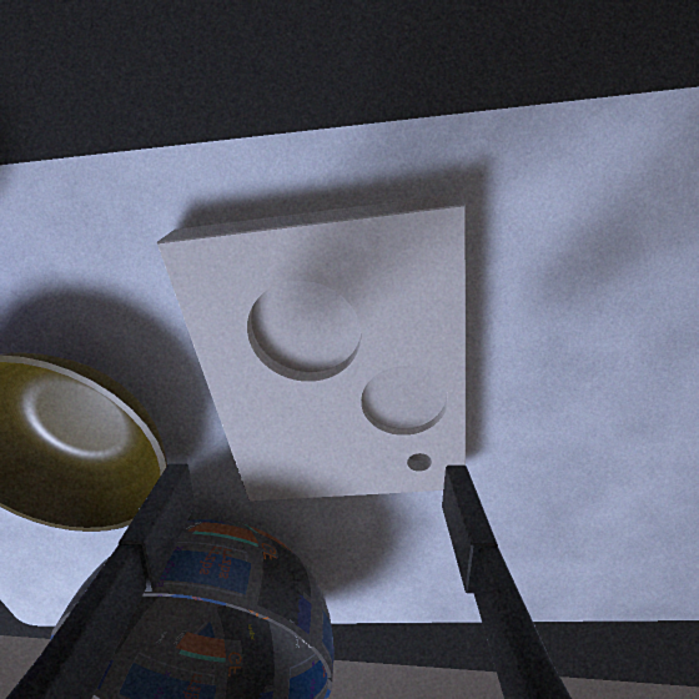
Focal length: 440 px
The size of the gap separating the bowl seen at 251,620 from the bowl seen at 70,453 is 0.9 centimetres.
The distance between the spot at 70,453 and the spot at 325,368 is 14.3 centimetres.
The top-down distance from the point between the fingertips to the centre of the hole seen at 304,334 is 2.7 centimetres.
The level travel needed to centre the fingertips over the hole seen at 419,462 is 5.5 centimetres.
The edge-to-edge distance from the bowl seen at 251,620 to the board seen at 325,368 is 1.7 centimetres.
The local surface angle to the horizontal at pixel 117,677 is 86°.
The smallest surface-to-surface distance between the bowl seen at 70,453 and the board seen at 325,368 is 2.6 centimetres.
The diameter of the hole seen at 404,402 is 3.6 centimetres.
